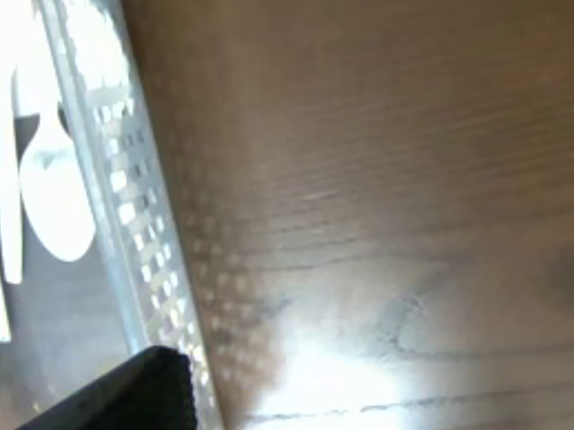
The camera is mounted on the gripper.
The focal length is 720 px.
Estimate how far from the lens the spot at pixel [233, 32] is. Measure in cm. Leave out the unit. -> 34.5
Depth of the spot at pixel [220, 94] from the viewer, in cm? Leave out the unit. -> 35.3
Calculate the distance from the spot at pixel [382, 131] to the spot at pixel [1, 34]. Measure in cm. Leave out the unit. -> 18.1
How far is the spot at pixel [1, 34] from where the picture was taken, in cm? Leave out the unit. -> 35.2
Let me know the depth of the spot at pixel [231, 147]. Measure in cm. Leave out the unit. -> 35.8
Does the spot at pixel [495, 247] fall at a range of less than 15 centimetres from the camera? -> no
